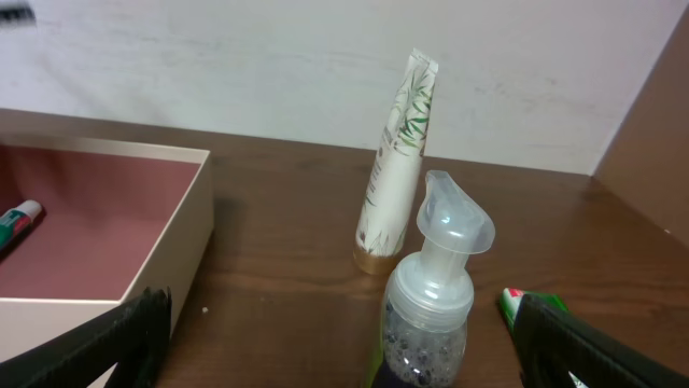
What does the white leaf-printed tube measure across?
approximately 3.9 centimeters
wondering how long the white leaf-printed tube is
approximately 20.7 centimeters
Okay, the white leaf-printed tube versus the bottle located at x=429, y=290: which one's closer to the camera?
the bottle
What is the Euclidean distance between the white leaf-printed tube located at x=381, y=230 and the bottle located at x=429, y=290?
approximately 16.1 centimeters
